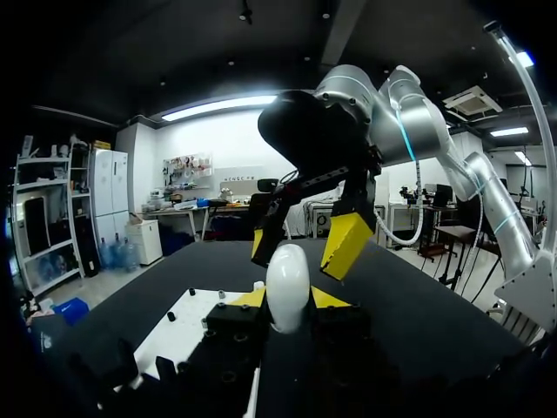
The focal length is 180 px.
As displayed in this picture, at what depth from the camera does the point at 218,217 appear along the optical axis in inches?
101.21

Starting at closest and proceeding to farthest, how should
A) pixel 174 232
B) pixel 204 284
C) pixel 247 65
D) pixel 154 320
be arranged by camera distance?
pixel 154 320
pixel 204 284
pixel 247 65
pixel 174 232

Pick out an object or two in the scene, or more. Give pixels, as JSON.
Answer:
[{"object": "white earbud case", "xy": [288, 283]}]

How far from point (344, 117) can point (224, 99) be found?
2992mm

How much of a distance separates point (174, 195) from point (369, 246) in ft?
11.189

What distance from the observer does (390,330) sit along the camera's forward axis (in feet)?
0.631

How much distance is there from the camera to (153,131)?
2.765 m

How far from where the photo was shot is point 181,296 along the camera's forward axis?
10.45 inches

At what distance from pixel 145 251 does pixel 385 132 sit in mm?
2824

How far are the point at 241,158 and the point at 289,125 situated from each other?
10.204 ft

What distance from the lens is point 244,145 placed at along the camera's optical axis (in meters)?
2.958

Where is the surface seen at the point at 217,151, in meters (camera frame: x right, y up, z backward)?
(-1.327, 1.222, -2.945)

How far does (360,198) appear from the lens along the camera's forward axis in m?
0.112

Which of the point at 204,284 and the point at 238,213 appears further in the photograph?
the point at 238,213

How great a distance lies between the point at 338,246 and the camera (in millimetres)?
103

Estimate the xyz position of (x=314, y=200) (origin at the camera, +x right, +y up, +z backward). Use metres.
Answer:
(0.347, 0.277, -2.715)

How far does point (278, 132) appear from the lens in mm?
163

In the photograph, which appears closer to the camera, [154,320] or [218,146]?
[154,320]
